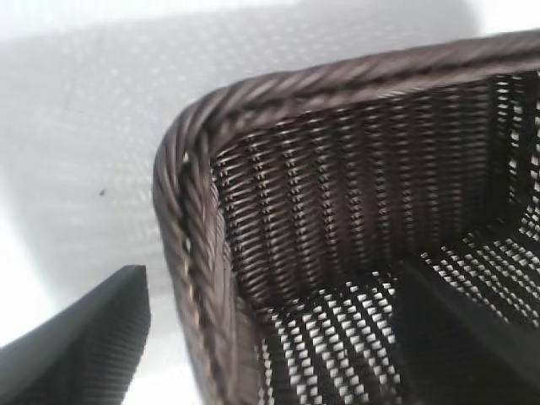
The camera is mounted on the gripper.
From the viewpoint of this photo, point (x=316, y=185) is 0.284 metres away.
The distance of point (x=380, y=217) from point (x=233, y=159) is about 0.118 metres.
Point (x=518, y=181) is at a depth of 0.325 metres.
